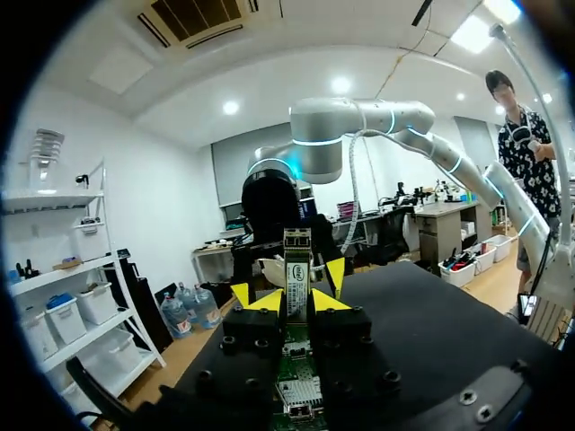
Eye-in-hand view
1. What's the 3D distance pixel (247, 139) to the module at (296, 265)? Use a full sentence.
The real-world distance between pixel (247, 139) and the module at (296, 265) is approximately 3.55 m.
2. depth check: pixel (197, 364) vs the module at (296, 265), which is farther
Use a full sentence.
In terms of distance to the camera, between pixel (197, 364) and the module at (296, 265) the larger belongs to pixel (197, 364).
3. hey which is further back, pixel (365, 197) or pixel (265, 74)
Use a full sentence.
In this photo, of pixel (365, 197) and pixel (265, 74), the more distant one is pixel (365, 197).
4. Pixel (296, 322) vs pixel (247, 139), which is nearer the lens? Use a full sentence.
Comparing pixel (296, 322) with pixel (247, 139), the nearer to the camera is pixel (296, 322).
